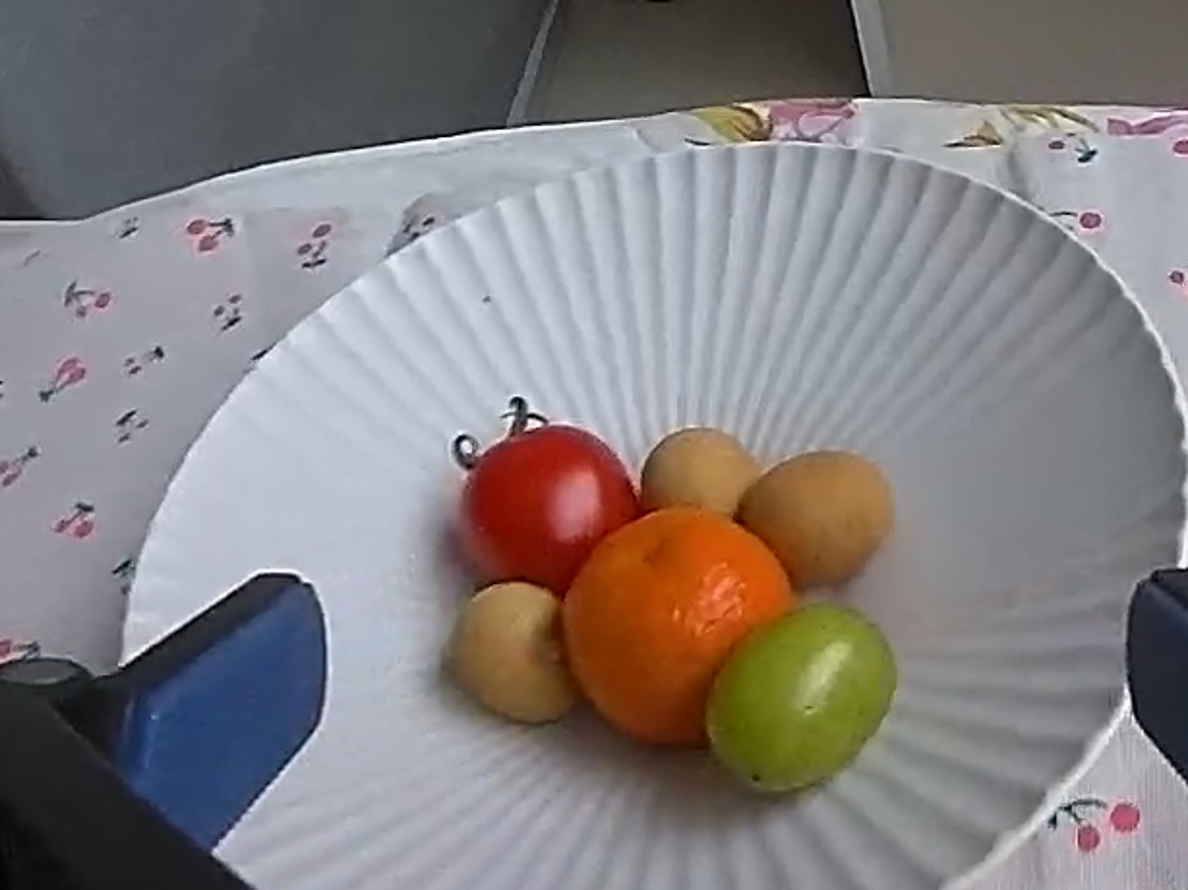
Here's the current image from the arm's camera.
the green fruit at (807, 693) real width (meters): 0.034
